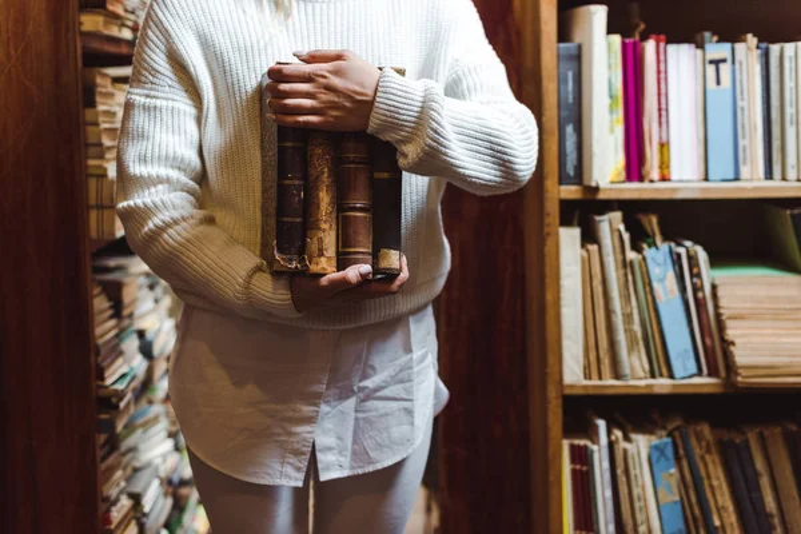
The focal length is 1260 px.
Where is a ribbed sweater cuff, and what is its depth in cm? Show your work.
Location: (397, 107)
Endpoints: (390, 140), (402, 76)
Size in the image = sqrt((402 - 390)**2 + (140 - 76)**2) = 65 px
Real size ~ 7.8 cm
Depth = focal length * real size / size in the image = 1260 * 7.8 / 65 = 151.2 cm
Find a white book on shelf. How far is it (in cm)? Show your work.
Location: (572, 305)
Endpoints: (569, 227), (573, 382)
Size in the image = sqrt((573 - 569)**2 + (382 - 227)**2) = 155 px
Real size ~ 23.5 cm
Depth = focal length * real size / size in the image = 1260 * 23.5 / 155 = 191.0 cm
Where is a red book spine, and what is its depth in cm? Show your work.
Location: (662, 107)
Endpoints: (661, 35), (665, 179)
Size in the image = sqrt((665 - 661)**2 + (179 - 35)**2) = 144 px
Real size ~ 21.8 cm
Depth = focal length * real size / size in the image = 1260 * 21.8 / 144 = 190.8 cm
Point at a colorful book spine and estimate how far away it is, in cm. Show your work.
Location: (617, 110)
Endpoints: (614, 35), (618, 182)
Size in the image = sqrt((618 - 614)**2 + (182 - 35)**2) = 147 px
Real size ~ 22.2 cm
Depth = focal length * real size / size in the image = 1260 * 22.2 / 147 = 190.3 cm
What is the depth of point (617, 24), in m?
2.118
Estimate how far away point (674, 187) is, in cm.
189.5
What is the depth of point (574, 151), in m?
1.913
